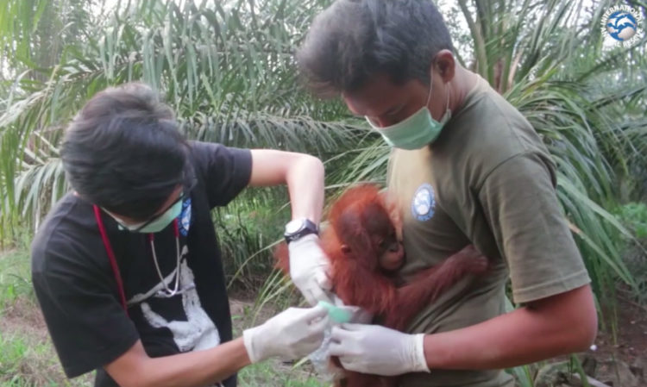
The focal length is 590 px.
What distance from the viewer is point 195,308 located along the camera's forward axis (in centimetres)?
165

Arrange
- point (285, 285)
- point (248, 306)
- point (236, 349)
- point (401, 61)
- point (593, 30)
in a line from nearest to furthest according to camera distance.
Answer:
point (401, 61) < point (236, 349) < point (285, 285) < point (593, 30) < point (248, 306)

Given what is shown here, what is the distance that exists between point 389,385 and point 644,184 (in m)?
3.40

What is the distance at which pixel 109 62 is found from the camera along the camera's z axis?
3.10 m

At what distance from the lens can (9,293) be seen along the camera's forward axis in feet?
15.8

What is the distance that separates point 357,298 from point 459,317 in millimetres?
272

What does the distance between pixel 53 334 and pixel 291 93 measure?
2584mm

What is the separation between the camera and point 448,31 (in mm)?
1146

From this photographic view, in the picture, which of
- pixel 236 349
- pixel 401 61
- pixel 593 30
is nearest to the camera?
pixel 401 61

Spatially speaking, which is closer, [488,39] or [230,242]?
[488,39]

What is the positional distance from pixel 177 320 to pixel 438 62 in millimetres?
973

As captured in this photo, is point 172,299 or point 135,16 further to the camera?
point 135,16

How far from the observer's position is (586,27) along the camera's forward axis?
3.13 metres

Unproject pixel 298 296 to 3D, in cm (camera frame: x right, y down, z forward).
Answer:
(-11, 48, 277)

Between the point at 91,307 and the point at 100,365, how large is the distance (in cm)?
14

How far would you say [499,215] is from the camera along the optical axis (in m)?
1.00

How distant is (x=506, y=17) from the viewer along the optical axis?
3471 millimetres

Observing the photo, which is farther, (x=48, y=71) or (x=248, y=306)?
(x=248, y=306)

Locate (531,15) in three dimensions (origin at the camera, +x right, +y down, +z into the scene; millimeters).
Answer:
(1198, -1027, 3414)

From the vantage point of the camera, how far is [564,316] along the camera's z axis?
1013mm

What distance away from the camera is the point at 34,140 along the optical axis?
419cm

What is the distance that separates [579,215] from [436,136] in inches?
54.5

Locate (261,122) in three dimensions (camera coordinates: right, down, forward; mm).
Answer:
(-394, -452, 3789)
